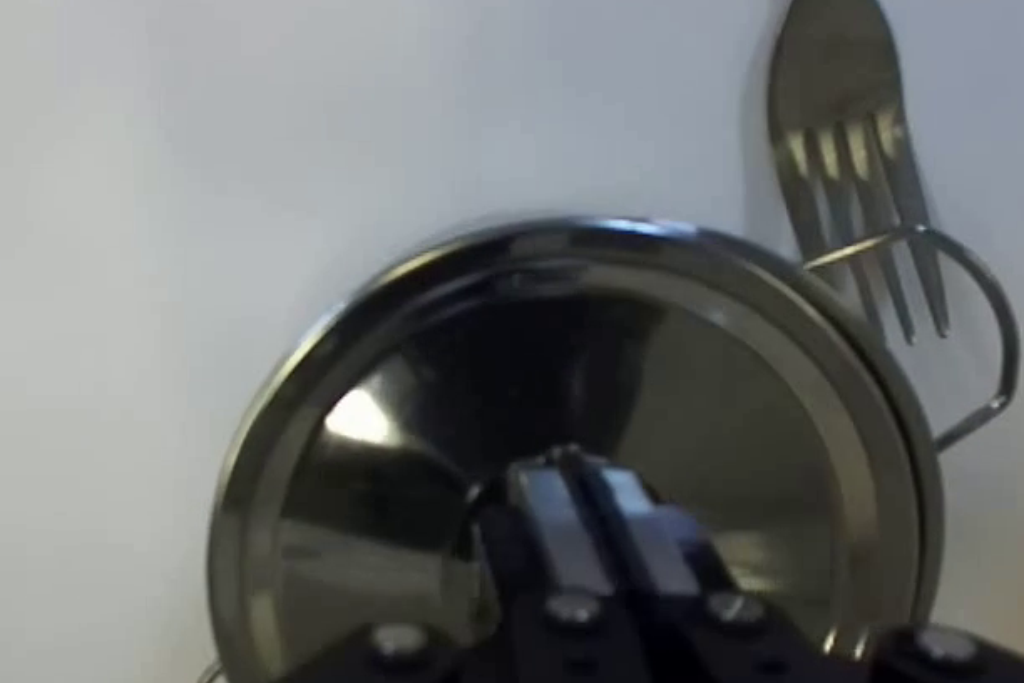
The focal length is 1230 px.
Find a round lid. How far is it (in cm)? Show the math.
Position in the image: (634, 340)
Edge pixels: (228, 466), (925, 422)
Span in the image = √((925 − 228)² + (466 − 422)²) = 698 px
Real span ≈ 11.5 cm
Distance from the camera = focal length × real span / span in the image = 1230 × 11.5 / 698 = 20.3 cm
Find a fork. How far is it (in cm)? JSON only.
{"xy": [835, 97], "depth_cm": 21.6}
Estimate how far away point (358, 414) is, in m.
0.205
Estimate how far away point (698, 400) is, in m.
0.203
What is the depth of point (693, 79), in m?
0.220
